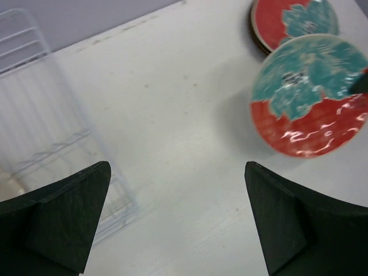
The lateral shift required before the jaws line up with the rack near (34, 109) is 299 millimeters to the left.
